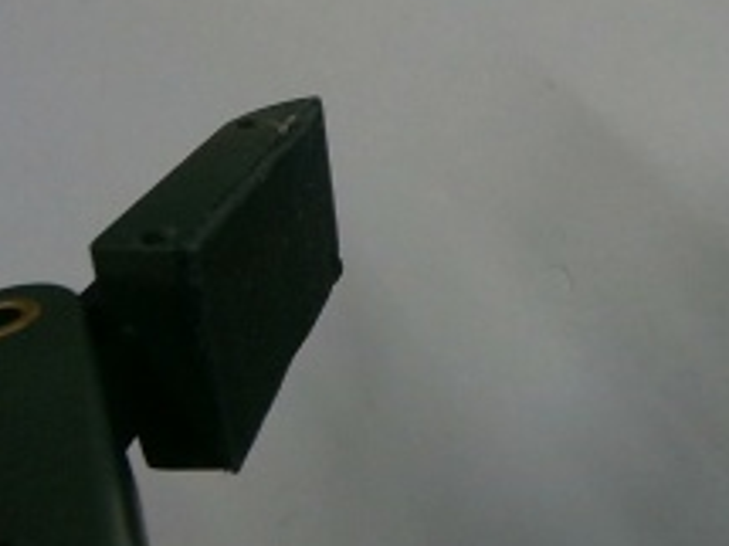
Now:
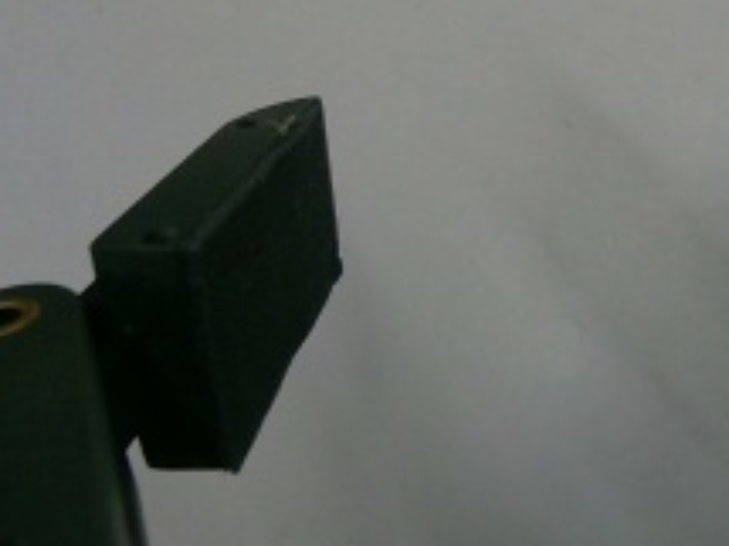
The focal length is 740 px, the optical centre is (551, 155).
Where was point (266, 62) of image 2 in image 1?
[256, 47]
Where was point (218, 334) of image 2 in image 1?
on the gripper
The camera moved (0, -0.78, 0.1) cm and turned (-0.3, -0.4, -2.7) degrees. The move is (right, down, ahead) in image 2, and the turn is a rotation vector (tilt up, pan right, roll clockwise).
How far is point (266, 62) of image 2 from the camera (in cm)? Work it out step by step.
In image 1: (256, 47)
Lens distortion: small
Corrected for the turn = (256, 47) rotated by (0.3, 0.4, 2.7) degrees = (267, 30)
Parallax in y = 30 − 62 = -32 px
Pixels from centre = 30 − 155 = -125 px
Depth = (focal length × move down − pixels from centre × move ahead) ÷ parallax = (740 × (-0.78) − (-125) × 0.1) ÷ (-32) = (-577.2 − (-12.5)) ÷ (-32) = -564.7 ÷ (-32) = 17.6 cm
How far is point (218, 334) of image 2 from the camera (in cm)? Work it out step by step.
In image 1: it moves with the camera, so can't triangulate
Depth ≈ 6.9 cm
